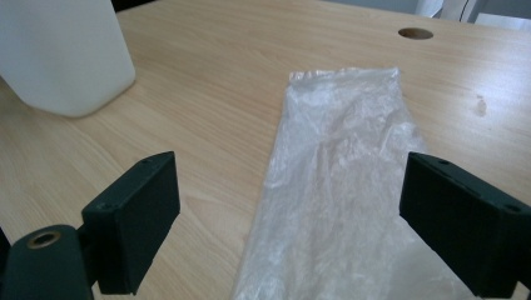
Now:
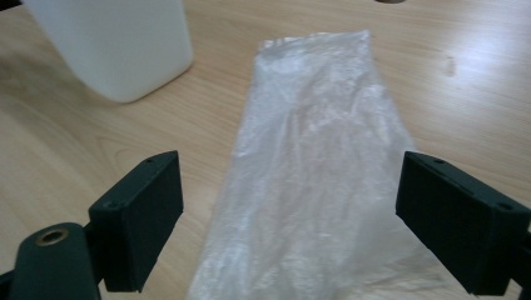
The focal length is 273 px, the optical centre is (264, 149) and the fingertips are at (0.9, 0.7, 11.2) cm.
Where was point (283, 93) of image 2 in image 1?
[313, 125]
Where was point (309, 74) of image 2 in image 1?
[340, 108]
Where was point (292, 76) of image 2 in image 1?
[322, 109]
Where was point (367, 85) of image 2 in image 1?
[397, 122]
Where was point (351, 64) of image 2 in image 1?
[381, 101]
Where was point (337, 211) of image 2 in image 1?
[370, 251]
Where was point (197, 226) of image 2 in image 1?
[228, 255]
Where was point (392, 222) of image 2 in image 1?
[430, 269]
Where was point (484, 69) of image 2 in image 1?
[516, 110]
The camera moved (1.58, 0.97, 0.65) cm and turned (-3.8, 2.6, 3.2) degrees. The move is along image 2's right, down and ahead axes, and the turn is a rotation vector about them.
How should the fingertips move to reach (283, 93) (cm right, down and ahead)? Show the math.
In image 1: (313, 125)
Lens distortion: small
Without the rotation = (313, 125) rotated by (3.8, -2.6, -3.2) degrees = (299, 104)
Shift in x = 299 − 283 = 16 px
Pixels from centre = 299 − 264 = 35 px
Depth = (focal length × move right − pixels from centre × move ahead) ÷ shift = (273 × 1.58 − 35 × 0.65) ÷ 16 = (431.34 − 22.75) ÷ 16 = 408.59 ÷ 16 = 25.5 cm
Right of the camera = (x − centre x) × depth ÷ focal length = (283 − 264) × 25.5 ÷ 273 = 1.8 cm
Down from the camera = (y − centre y) × depth ÷ focal length = (93 − 149) × 25.5 ÷ 273 = -5.2 cm
Offset = (right, down, depth) − fingertips = (1.8, -5.2, 25.5) − (0.9, 0.7, 11.2) = (0.9, -5.9, 14.3) cm
Is that point where the fingertips would close? no
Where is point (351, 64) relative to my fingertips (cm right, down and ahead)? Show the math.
In image 1: (381, 101)
Lens distortion: small
Without the rotation = (381, 101) rotated by (3.8, -2.6, -3.2) degrees = (365, 77)
Shift in x = 365 − 351 = 14 px
Pixels from centre = 365 − 264 = 101 px
Depth = (focal length × move right − pixels from centre × move ahead) ÷ shift = (273 × 1.58 − 101 × 0.65) ÷ 14 = (431.34 − 65.65) ÷ 14 = 365.69 ÷ 14 = 26.1 cm
Right of the camera = (x − centre x) × depth ÷ focal length = (351 − 264) × 26.1 ÷ 273 = 8.3 cm
Down from the camera = (y − centre y) × depth ÷ focal length = (64 − 149) × 26.1 ÷ 273 = -8.1 cm
Offset = (right, down, depth) − fingertips = (8.3, -8.1, 26.1) − (0.9, 0.7, 11.2) = (7.4, -8.8, 14.9) cm
Is that point where the fingertips would close? no
